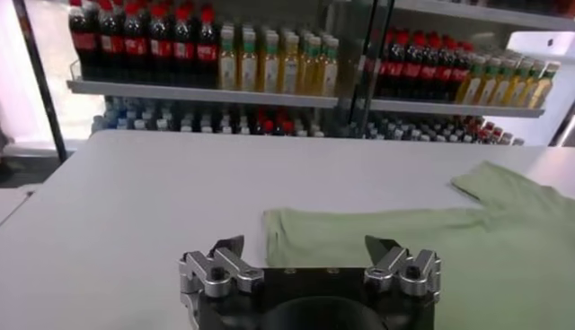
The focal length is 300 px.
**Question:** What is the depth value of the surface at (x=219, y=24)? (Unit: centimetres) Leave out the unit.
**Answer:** 100.9

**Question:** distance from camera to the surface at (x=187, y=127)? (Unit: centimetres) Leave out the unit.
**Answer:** 107.4

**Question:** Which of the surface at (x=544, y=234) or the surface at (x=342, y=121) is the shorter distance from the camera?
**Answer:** surface at (x=544, y=234)

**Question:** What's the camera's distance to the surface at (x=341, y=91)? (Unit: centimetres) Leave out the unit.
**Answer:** 107.9

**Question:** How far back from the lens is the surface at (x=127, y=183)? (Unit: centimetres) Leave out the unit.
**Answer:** 39.1

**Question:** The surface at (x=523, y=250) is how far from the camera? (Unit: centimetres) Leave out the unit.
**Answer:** 36.9

